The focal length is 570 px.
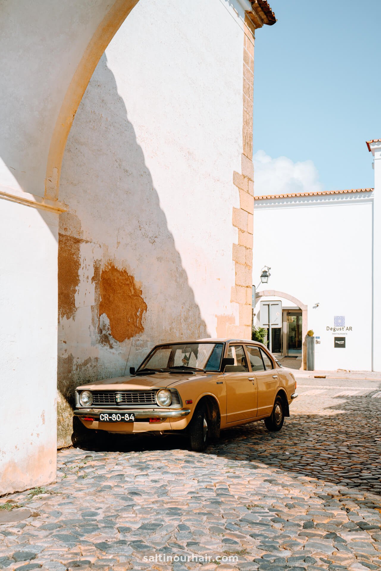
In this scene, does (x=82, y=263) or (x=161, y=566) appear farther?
(x=82, y=263)

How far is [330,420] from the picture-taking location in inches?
404

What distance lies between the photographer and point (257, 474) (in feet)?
19.0

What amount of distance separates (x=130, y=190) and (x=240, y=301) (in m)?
5.08

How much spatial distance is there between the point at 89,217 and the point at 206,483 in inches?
169

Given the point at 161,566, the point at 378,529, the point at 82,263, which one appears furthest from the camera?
the point at 82,263

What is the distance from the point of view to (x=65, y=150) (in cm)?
771

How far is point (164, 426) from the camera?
6.62 meters

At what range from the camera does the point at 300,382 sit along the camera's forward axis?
68.9 feet

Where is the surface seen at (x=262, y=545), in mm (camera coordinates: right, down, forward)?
(472, 1707, 3756)

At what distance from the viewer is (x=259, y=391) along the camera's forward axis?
27.4ft

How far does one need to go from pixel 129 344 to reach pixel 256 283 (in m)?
20.8

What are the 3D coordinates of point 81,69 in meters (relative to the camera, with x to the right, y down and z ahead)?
(-1.06, -2.11, 5.60)

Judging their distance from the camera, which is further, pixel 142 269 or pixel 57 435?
pixel 142 269

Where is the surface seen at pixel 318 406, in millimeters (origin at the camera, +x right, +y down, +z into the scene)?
(2865, 2696, 12773)

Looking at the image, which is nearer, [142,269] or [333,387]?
[142,269]

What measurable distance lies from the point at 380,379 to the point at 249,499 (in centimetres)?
1928

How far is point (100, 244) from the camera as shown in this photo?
8.40 metres

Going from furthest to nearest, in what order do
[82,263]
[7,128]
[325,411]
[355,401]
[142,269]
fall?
[355,401], [325,411], [142,269], [82,263], [7,128]

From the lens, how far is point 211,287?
1214cm

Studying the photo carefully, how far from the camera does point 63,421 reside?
285 inches

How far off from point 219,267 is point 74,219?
5.18 metres

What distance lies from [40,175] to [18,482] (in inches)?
113
